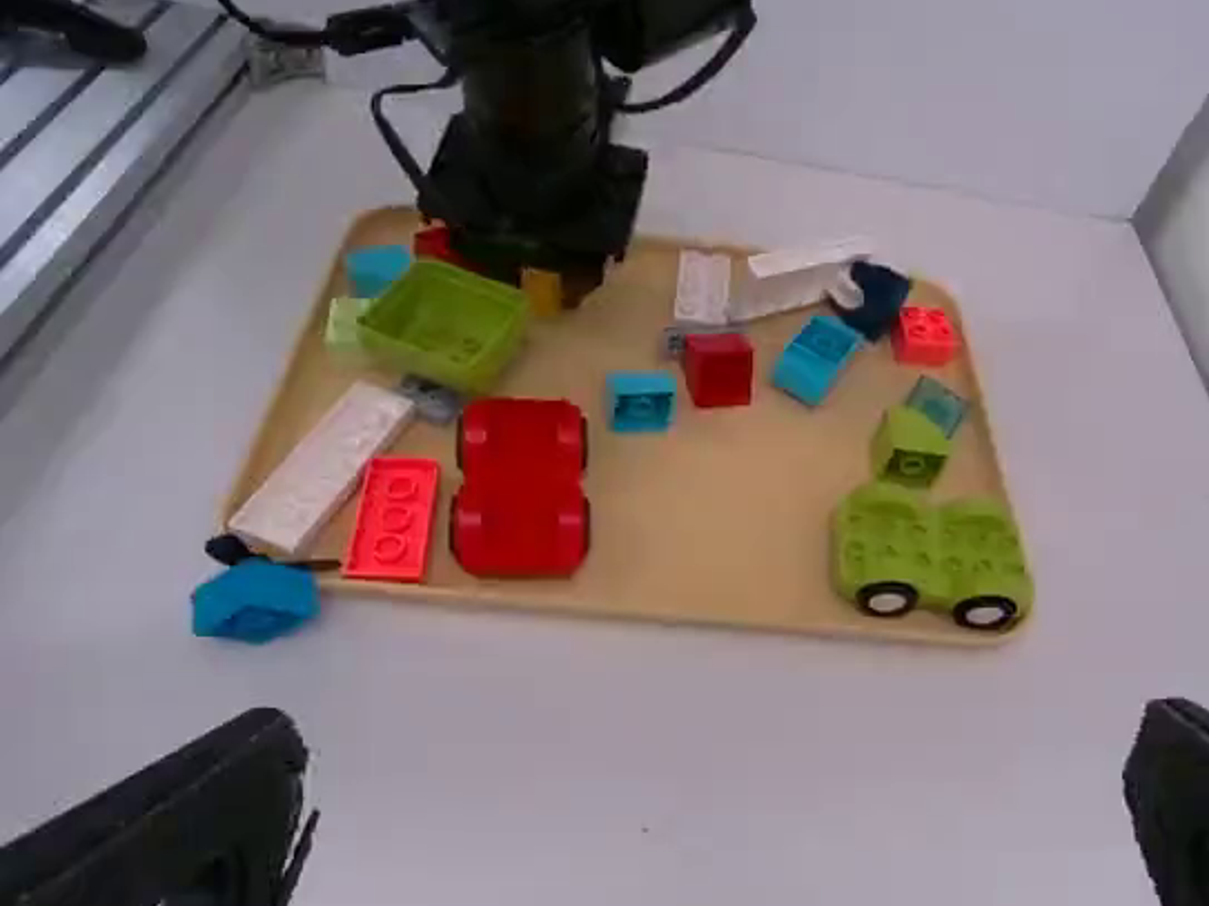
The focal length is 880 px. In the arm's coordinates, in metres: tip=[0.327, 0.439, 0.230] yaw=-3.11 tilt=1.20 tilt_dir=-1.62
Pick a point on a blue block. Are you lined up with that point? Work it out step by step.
Blue block: at (259, 599)
Going straight down, the gripper lands: below the image
Gap right in the image ≈ -0.140 m
Gap up in the image ≈ 0.143 m
Image right, in the arm's axes = (cos(yaw), sin(yaw)) = (cos(-3.11), sin(-3.11)) = (-1.000, -0.032)
Image up, in the arm's axes = (-sin(yaw), cos(yaw)) = (0.032, -1.000)
Move = gap right × image right + gap up × image up = -0.140 × (-1.000, -0.032) + 0.143 × (0.032, -1.000) = (0.145, -0.139) m
Target = tip + move = (0.327, 0.439) + (0.145, -0.139) = (0.472, 0.300) m
Length of the move = √(0.145² + (-0.139)²) = 0.201 m
Lined up (within 0.02 m)? 0.201 ≥ 0.02, so no
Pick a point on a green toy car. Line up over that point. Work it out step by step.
Green toy car: at (907, 555)
Going straight down, the gripper lands: below the image
Gap right in the image ≈ 0.135 m
Gap up in the image ≈ 0.197 m
Image right, in the arm's axes = (cos(yaw), sin(yaw)) = (cos(-3.11), sin(-3.11)) = (-1.000, -0.032)
Image up, in the arm's axes = (-sin(yaw), cos(yaw)) = (0.032, -1.000)
Move = gap right × image right + gap up × image up = 0.135 × (-1.000, -0.032) + 0.197 × (0.032, -1.000) = (-0.129, -0.201) m
Target = tip + move = (0.327, 0.439) + (-0.129, -0.201) = (0.198, 0.238) m
Length of the move = √((-0.129)² + (-0.201)²) = 0.239 m
Lined up before moving (within 0.02 m)? 0.239 ≥ 0.02, so no
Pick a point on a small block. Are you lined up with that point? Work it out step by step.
Small block: at (372, 268)
Going straight down, the gripper lands: below the image
Gap right in the image ≈ -0.144 m
Gap up in the image ≈ 0.342 m
Image right, in the arm's axes = (cos(yaw), sin(yaw)) = (cos(-3.11), sin(-3.11)) = (-1.000, -0.032)
Image up, in the arm's axes = (-sin(yaw), cos(yaw)) = (0.032, -1.000)
Move = gap right × image right + gap up × image up = -0.144 × (-1.000, -0.032) + 0.342 × (0.032, -1.000) = (0.155, -0.337) m
Target = tip + move = (0.327, 0.439) + (0.155, -0.337) = (0.482, 0.102) m
Length of the move = √(0.155² + (-0.337)²) = 0.371 m
Lined up (within 0.02 m)? 0.371 ≥ 0.02, so no
